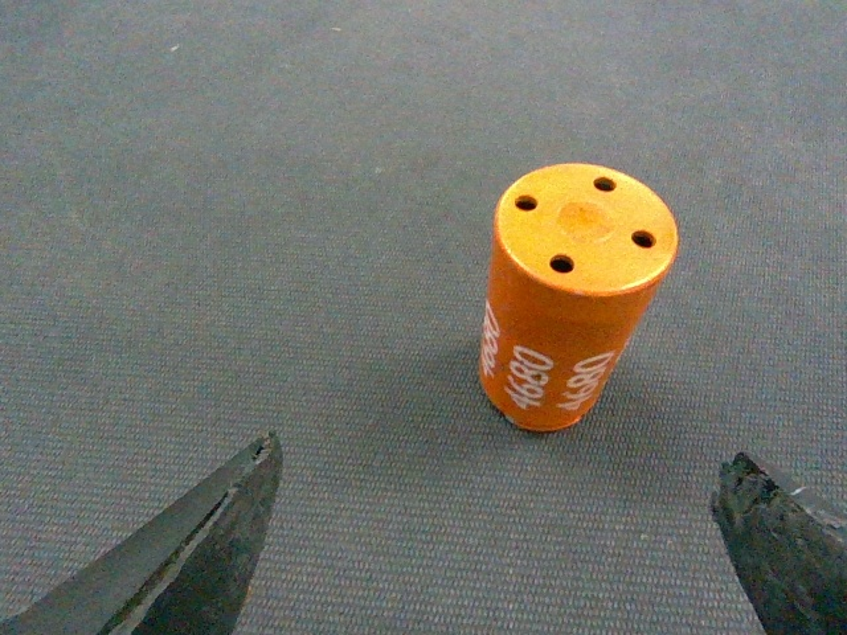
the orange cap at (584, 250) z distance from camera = 120 mm
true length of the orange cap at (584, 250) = 79 mm
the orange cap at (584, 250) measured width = 39 mm
